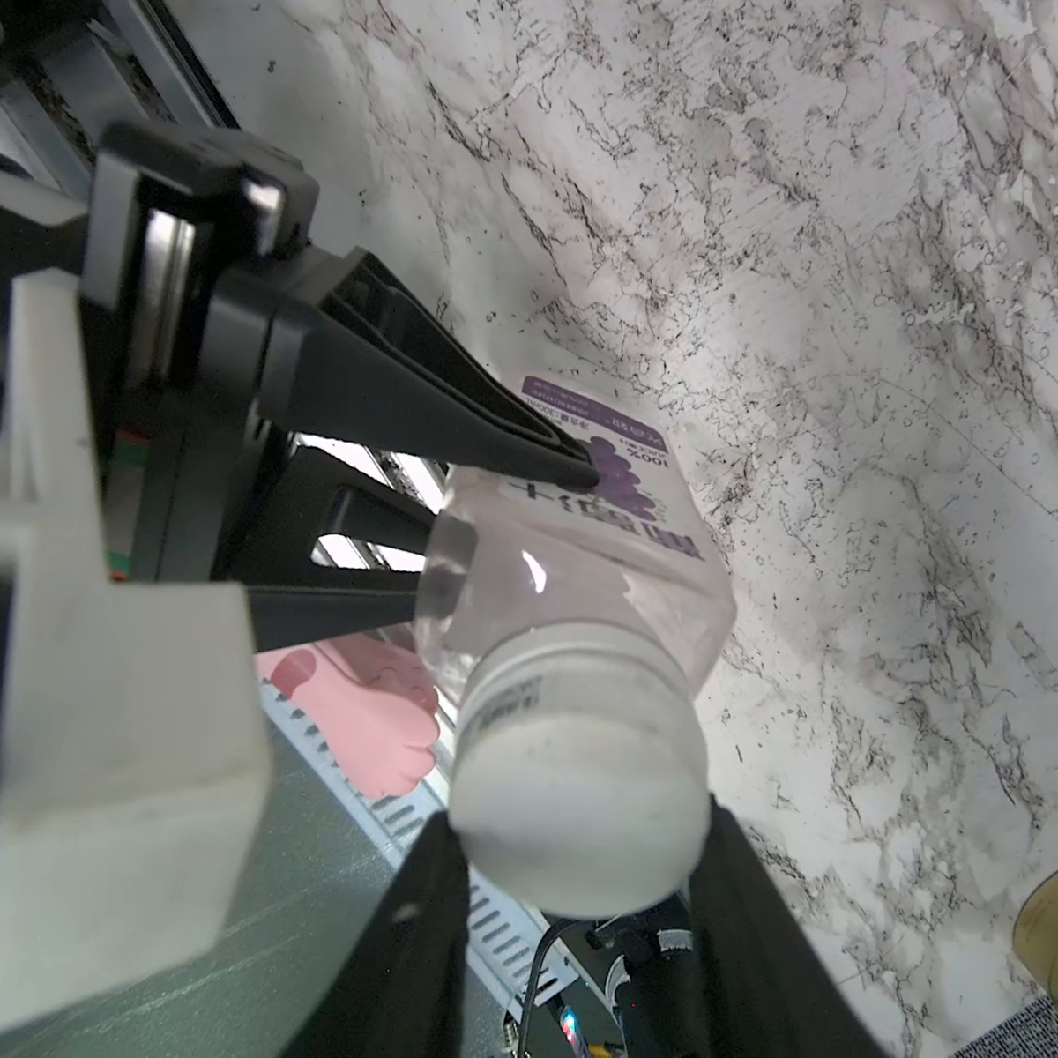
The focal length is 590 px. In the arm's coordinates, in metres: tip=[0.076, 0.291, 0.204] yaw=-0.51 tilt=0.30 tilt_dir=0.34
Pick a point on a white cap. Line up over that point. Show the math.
White cap: at (575, 787)
Spot straight below the gripper: (517, 521)
Error right in the picture ≈ -0.005 m (measured in the arm's xy plane; from this camera angle, the point appears right of the landing spot)
Error up in the picture ≈ 0.020 m (measured in the arm's xy plane; from this camera angle, the point appears below the landing spot)
Picture right, in the arm's axes = (cos(yaw), sin(yaw)) = (cos(-0.51), sin(-0.51)) = (0.873, -0.488)
Picture up, in the arm's axes = (-sin(yaw), cos(yaw)) = (0.488, 0.873)
Move = error right * picture right + error up * picture up = -0.005 * (0.873, -0.488) + 0.020 * (0.488, 0.873) = (0.005, 0.020) m
New position = tip + move = (0.076, 0.291) + (0.005, 0.020) = (0.081, 0.311) m
Length of the move = sqrt(0.005^2 + 0.020^2) = 0.021 m
Lined up before the move (within 0.02 m)? 0.021 >= 0.02, so no
